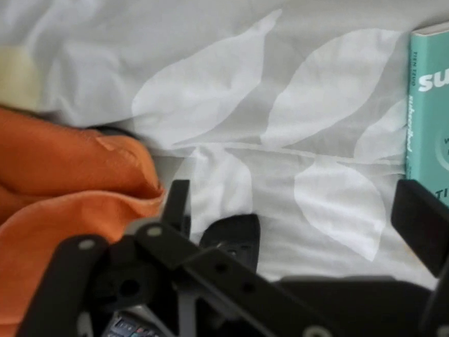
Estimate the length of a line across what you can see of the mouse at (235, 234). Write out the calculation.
Actual size ~ 5.6 cm
Edges: (212, 223), (259, 245)
Size in the image = sqrt((259 - 212)**2 + (245 - 223)**2) = 52 px
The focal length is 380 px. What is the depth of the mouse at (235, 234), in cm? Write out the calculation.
Depth = focal length * actual size / size in the image = 380 * 5.6 / 52 = 40.9 cm
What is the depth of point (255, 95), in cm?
34.7
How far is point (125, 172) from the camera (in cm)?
34.4
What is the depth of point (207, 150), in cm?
36.5
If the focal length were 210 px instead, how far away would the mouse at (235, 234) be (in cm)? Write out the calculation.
Depth = focal length * actual size / size in the image = 210 * 5.6 / 52 = 22.6 cm
